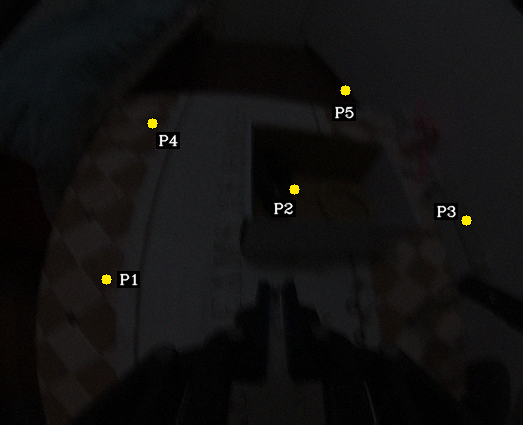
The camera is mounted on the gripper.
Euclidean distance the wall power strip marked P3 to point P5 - 121.1 centimetres
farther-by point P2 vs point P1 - 9.4 centimetres
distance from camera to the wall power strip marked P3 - 58.1 centimetres
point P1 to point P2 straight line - 23.9 centimetres
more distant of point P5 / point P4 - point P5
